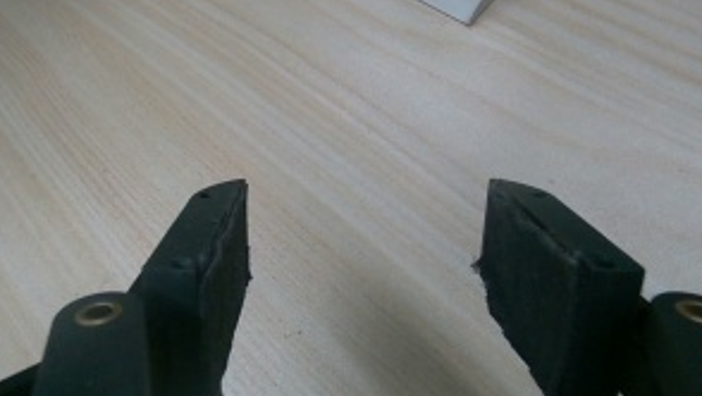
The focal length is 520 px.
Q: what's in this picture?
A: Two black gripper fingers held open over a mostly empty light wood-grain surface, with the corner of a pale grey or white object poking in at the top.
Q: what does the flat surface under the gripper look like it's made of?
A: Looks like light wood or a wood-grain laminate.
Q: Check whether the distance from the camera to the desk at (56, 77) is below 8 cm.
A: No.
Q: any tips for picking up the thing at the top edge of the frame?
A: Only a pale corner of it is in view, so move the camera toward it and see the whole thing before trying a grasp.
Q: Tell me the distance between the spot at pixel (144, 192) and the desk at (56, 77).
A: The Euclidean distance from the spot at pixel (144, 192) to the desk at (56, 77) measures 7.1 cm.
